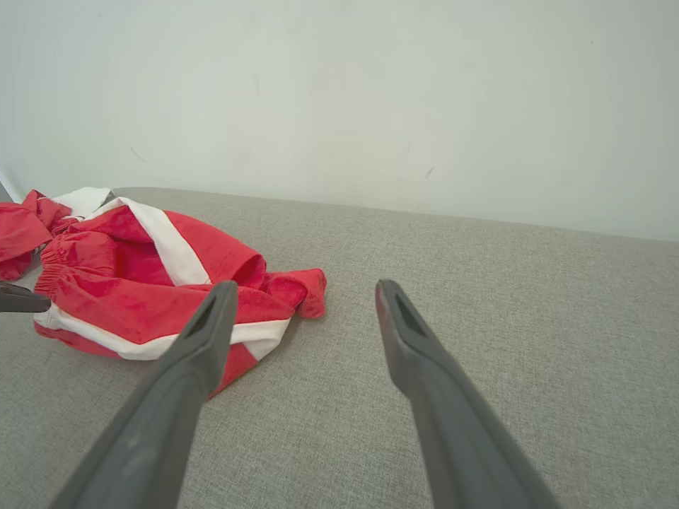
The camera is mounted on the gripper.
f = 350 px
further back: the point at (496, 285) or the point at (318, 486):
point at (496, 285)
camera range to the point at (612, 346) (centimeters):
24.2
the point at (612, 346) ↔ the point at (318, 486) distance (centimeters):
21.3
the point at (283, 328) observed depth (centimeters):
23.2
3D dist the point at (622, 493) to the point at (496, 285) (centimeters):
15.3
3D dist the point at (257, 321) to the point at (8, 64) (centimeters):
85.4
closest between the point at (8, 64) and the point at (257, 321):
point at (257, 321)
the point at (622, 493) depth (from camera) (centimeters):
17.4
